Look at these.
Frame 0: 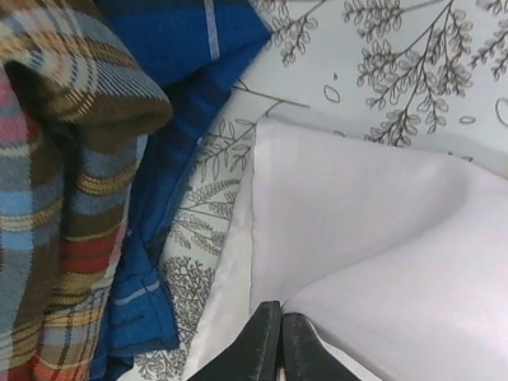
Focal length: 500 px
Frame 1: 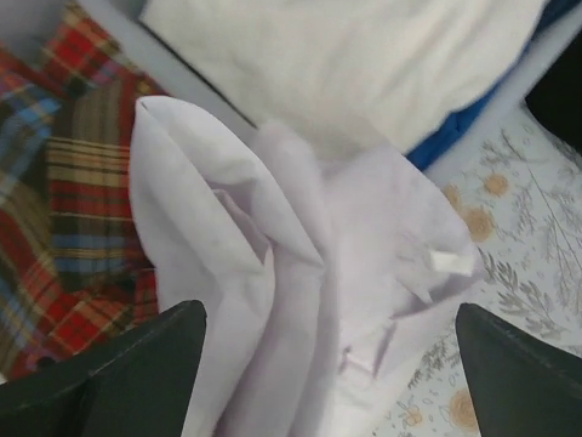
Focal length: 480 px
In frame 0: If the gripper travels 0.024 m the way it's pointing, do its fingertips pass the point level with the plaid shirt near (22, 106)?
Yes.

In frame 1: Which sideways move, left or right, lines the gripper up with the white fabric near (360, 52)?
Right.

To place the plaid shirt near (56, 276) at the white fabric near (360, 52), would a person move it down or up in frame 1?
Up.

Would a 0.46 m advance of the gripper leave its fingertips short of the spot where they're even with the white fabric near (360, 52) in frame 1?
No.

